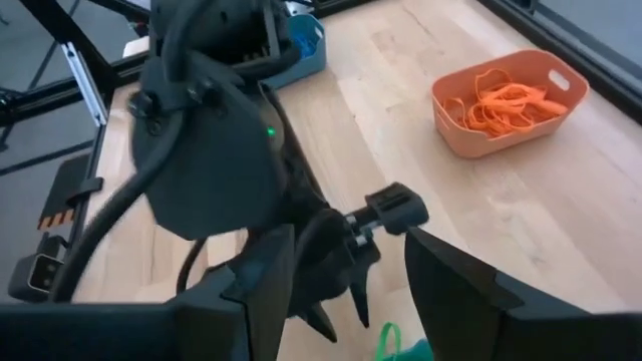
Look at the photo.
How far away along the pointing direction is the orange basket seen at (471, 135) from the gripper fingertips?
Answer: 25.3 cm
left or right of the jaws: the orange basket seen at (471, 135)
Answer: Right
